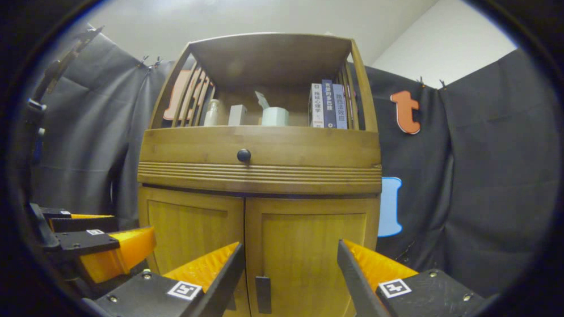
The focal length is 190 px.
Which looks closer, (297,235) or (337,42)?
(297,235)

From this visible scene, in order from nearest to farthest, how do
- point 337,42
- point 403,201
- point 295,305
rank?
1. point 295,305
2. point 337,42
3. point 403,201

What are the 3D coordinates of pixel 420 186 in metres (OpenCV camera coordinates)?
(0.714, 0.156, 0.744)

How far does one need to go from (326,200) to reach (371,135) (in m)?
0.181

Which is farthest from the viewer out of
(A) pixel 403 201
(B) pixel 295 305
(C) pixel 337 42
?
(A) pixel 403 201

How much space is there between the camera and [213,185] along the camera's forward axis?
334mm

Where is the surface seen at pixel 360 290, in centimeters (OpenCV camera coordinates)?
(4.5, 8.8, 7.4)

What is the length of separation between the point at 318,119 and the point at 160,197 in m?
0.520

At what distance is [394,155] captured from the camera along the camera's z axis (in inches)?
33.29

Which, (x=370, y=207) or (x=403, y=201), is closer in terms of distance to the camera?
(x=370, y=207)

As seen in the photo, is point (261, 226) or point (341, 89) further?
point (341, 89)

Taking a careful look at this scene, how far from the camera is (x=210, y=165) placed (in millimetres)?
345

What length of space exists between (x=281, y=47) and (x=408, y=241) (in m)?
1.174

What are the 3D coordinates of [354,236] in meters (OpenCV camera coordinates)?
(0.142, 0.173, 0.312)

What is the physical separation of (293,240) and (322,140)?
0.752ft

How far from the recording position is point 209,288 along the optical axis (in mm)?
72

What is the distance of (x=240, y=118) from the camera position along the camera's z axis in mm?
657

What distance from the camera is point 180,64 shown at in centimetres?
52.6

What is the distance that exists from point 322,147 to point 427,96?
110.8 cm

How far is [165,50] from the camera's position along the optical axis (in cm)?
160.6

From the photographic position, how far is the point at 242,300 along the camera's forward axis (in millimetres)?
284

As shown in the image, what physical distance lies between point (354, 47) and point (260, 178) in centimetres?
64.4

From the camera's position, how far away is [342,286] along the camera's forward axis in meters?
0.290
